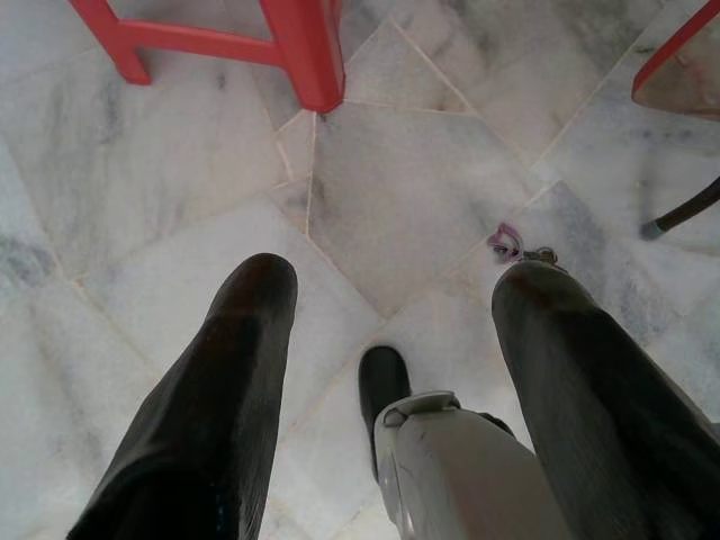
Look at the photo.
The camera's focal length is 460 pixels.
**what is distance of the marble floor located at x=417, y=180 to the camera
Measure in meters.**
0.68 meters

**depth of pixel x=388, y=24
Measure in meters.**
0.70 meters

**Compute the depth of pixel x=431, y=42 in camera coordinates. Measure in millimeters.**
698 millimeters

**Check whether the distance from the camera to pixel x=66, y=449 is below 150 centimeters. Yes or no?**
Yes

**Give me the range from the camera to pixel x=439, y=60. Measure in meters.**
0.70 meters

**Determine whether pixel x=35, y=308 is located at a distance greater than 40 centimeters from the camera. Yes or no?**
Yes

